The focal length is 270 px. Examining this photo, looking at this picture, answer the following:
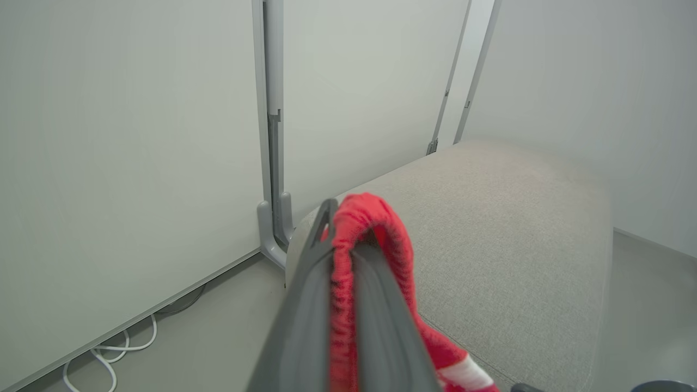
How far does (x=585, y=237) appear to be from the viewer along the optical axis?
21.95 inches

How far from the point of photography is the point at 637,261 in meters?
1.036

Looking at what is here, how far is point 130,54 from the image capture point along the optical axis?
425mm

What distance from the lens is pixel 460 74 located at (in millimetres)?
1313

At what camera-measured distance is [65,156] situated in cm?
40.9

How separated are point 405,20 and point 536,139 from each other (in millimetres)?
813

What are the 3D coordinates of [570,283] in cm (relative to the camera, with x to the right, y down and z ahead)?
(37.2, 16.1, 43.3)

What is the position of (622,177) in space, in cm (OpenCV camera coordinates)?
(113.8, -4.3, 105.8)

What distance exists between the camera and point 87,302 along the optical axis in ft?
1.684

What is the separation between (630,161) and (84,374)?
6.102 ft

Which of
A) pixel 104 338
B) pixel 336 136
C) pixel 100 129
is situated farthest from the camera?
pixel 336 136

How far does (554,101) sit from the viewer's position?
1.110m

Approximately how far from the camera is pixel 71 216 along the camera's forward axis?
17.51 inches

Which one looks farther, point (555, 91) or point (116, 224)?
point (555, 91)

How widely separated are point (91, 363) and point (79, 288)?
0.227 meters

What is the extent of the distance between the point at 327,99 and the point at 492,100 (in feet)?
2.954

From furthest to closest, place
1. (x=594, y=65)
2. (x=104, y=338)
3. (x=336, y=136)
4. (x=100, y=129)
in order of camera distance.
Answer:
1. (x=594, y=65)
2. (x=336, y=136)
3. (x=104, y=338)
4. (x=100, y=129)

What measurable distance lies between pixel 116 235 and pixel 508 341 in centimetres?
70.3

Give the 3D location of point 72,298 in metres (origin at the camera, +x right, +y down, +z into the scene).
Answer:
(-0.537, 0.216, 0.488)

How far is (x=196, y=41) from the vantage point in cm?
49.2

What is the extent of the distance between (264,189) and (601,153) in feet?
4.405

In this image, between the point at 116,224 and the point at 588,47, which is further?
the point at 588,47

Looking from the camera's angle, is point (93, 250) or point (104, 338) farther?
point (104, 338)
